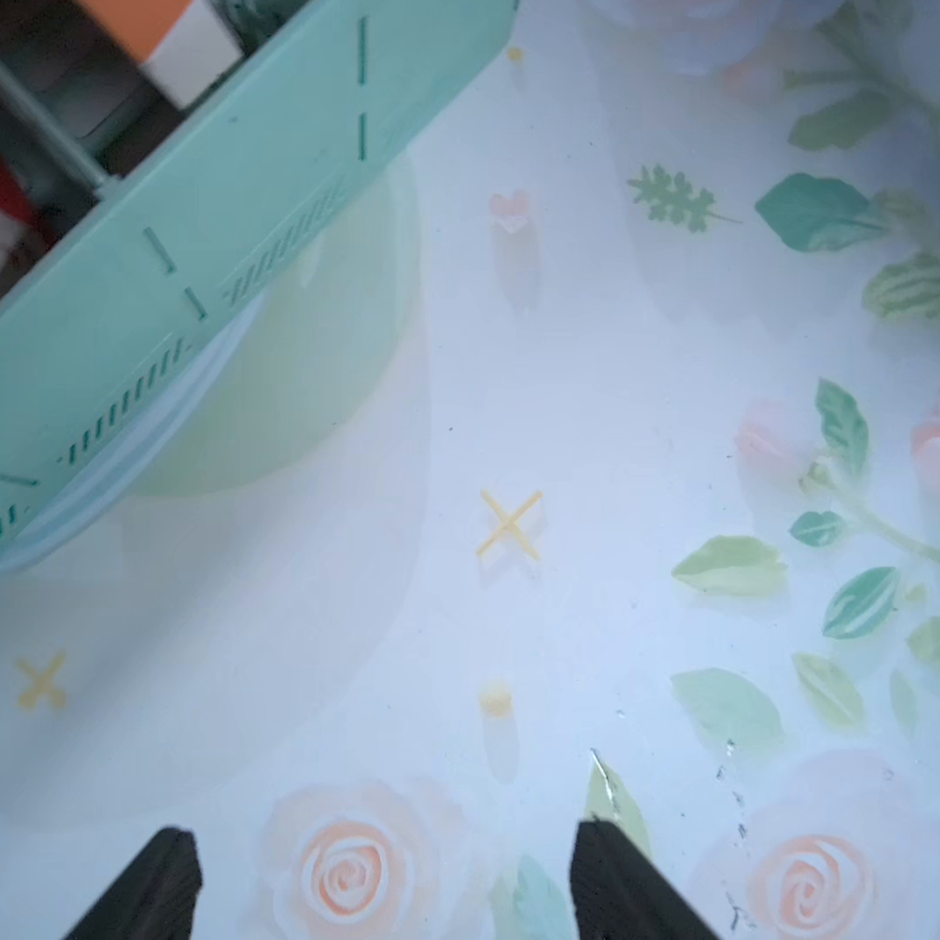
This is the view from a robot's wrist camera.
Compared with the fingertips, the floral table cover @ column 694, row 495 sits off to the side by 11.5 cm to the right.
The floral table cover @ column 694, row 495 is at a depth of 22.6 cm.
